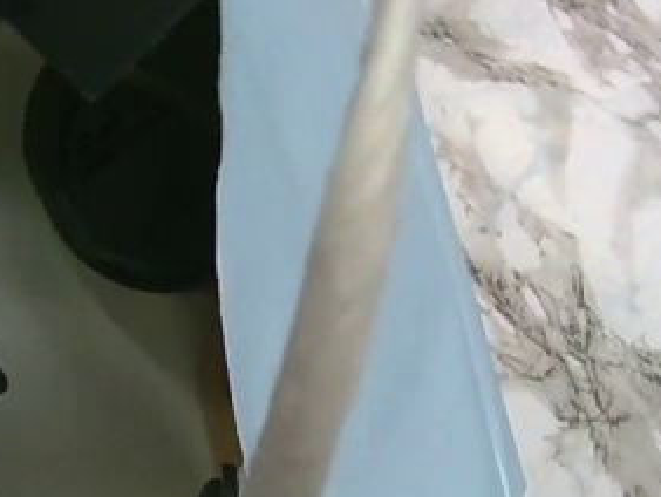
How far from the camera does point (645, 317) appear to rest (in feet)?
1.49

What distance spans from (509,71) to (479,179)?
0.06m

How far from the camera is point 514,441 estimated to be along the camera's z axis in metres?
0.43

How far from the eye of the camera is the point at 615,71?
475 mm

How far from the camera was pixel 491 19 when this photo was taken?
1.531ft

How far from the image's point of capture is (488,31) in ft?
1.53

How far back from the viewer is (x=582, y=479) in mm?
435

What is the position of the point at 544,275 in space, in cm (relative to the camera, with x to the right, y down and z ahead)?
(10.3, 1.4, 44.9)

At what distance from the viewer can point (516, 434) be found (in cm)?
43.2

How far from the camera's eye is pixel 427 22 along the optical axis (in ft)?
1.51

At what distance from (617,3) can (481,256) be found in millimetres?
147

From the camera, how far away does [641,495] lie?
1.439 ft

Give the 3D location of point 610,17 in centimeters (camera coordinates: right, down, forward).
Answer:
(13.8, -11.2, 47.9)

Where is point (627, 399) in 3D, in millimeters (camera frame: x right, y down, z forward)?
(144, 73, 446)
